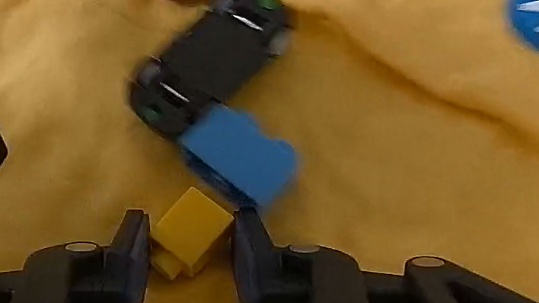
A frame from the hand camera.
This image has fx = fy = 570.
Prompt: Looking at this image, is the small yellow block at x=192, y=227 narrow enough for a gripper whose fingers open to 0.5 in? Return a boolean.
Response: False

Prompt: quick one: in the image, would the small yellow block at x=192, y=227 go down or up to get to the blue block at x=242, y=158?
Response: up

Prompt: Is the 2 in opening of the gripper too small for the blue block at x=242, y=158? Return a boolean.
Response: False

